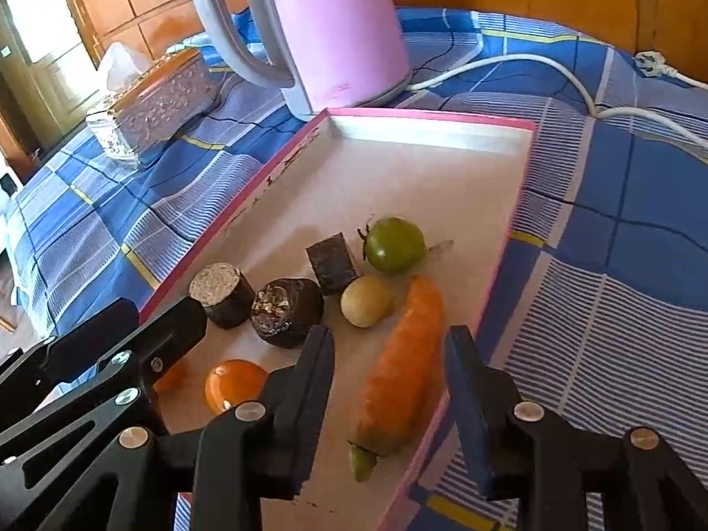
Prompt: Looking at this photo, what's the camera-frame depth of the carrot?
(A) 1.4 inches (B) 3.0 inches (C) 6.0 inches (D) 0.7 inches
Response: (C) 6.0 inches

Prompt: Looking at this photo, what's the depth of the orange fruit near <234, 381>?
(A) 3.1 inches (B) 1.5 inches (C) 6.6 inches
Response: (C) 6.6 inches

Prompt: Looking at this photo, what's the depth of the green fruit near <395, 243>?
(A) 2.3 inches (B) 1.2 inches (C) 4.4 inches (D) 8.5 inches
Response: (D) 8.5 inches

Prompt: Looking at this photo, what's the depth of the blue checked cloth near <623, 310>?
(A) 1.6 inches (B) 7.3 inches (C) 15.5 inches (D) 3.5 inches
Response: (B) 7.3 inches

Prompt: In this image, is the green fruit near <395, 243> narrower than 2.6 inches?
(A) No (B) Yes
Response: (B) Yes

